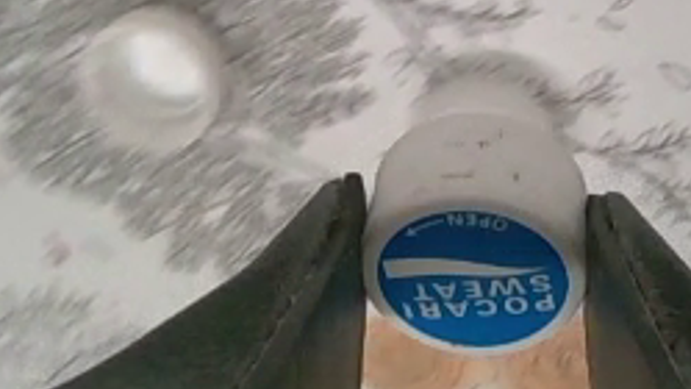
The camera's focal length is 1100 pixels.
The estimated depth of the bottle at pixel column 475, row 204 from the camera is 13.1 cm.
Straight-line distance, the blue logo at pixel column 470, row 279 to the bottle at pixel column 475, row 204: 1.1 cm.
To fit around the blue logo, the fingers should spread 2.3 cm.
